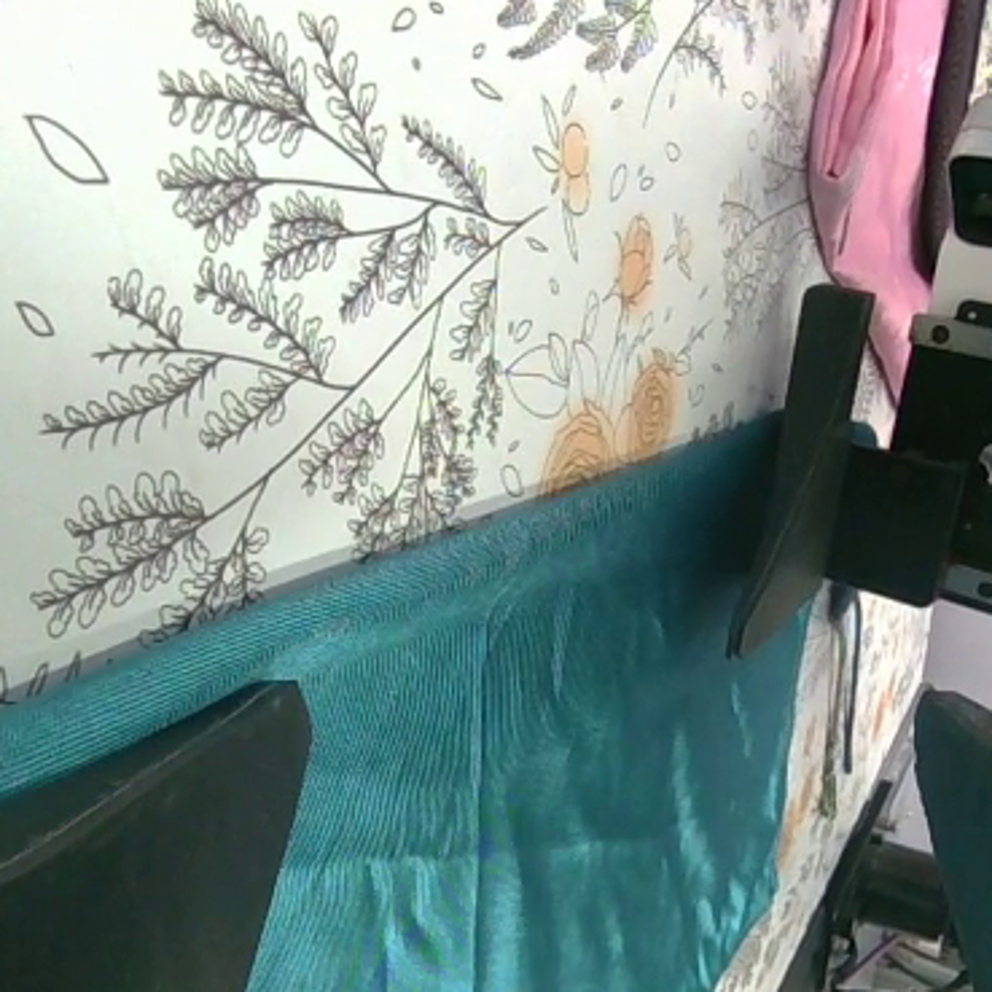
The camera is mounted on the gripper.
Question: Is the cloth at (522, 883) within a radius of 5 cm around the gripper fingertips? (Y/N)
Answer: N

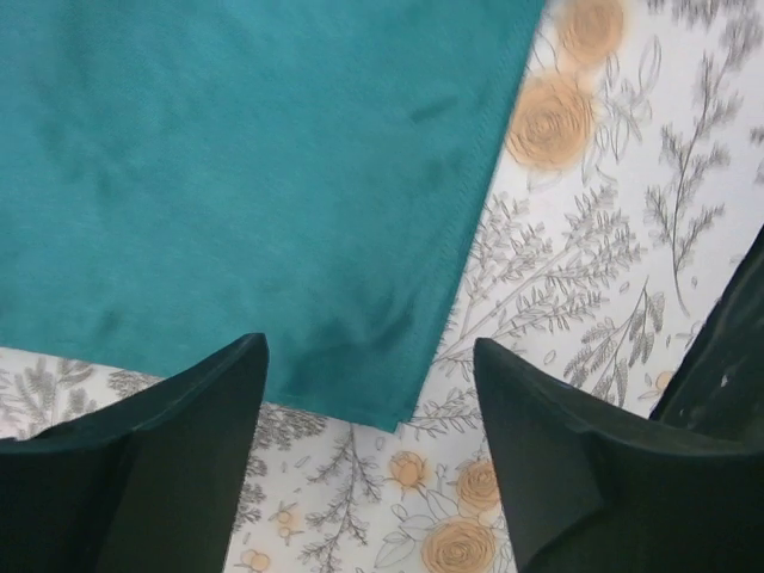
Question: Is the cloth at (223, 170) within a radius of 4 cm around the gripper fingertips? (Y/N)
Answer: N

